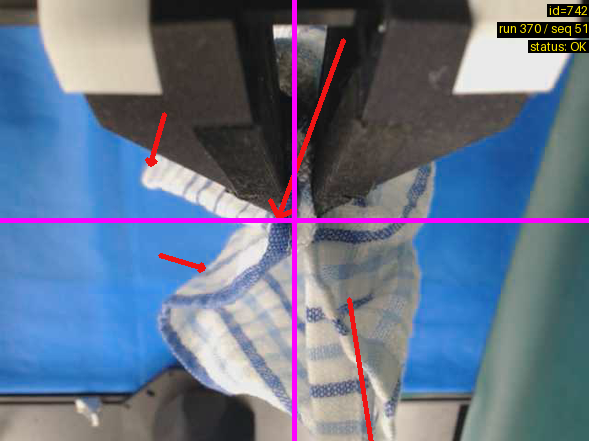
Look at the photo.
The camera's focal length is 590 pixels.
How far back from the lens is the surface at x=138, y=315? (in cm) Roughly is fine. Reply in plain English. Approximately 66 cm.
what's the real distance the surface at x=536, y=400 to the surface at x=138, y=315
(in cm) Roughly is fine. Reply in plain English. That's roughly 44 cm.
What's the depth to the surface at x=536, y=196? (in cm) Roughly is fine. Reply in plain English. That's 62 cm.
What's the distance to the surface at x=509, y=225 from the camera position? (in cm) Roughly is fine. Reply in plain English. Looks like 65 cm.
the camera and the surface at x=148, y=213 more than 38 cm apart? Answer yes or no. yes
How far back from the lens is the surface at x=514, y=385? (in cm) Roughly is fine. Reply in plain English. Around 64 cm.
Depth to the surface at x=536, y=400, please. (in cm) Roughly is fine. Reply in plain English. Around 60 cm.
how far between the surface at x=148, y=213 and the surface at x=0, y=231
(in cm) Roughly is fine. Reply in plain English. Approximately 15 cm.
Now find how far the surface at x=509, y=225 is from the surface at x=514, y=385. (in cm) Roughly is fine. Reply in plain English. That's roughly 18 cm.
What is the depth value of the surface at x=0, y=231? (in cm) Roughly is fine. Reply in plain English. Roughly 60 cm from the viewpoint.
